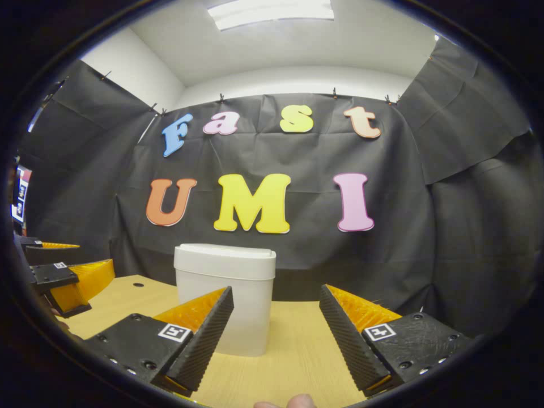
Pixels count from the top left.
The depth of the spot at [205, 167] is 91.8 centimetres.
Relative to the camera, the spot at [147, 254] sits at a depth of 78.9 centimetres.
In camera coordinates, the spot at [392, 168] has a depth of 73.2 centimetres.
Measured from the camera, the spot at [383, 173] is 73.6 centimetres away.
